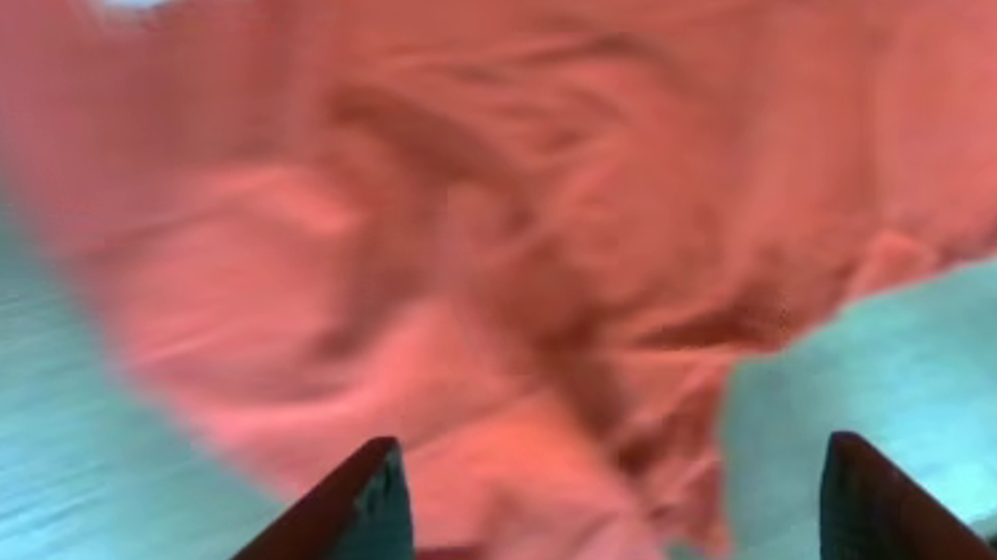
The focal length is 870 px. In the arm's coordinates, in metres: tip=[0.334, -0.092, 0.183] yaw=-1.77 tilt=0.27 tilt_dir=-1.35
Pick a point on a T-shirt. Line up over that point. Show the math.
T-shirt: at (526, 28)
Spot straight below the gripper: (467, 77)
Gap right in the picture ≈ 0.020 m
Gap up in the picture ≈ 0.014 m
Picture right, in the arm's axes = (cos(yaw), sin(yaw)) = (cos(-1.77), sin(-1.77)) = (-0.198, -0.980)
Picture up, in the arm's axes = (-sin(yaw), cos(yaw)) = (0.980, -0.198)
Move = gap right * picture right + gap up * picture up = 0.020 * (-0.198, -0.980) + 0.014 * (0.980, -0.198) = (0.010, -0.022) m
New position = tip + move = (0.334, -0.092) + (0.010, -0.022) = (0.344, -0.114) m
Length of the move = sqrt(0.010^2 + (-0.022)^2) = 0.024 m
Lined up already (within 0.02 m)? 0.024 >= 0.02, so no
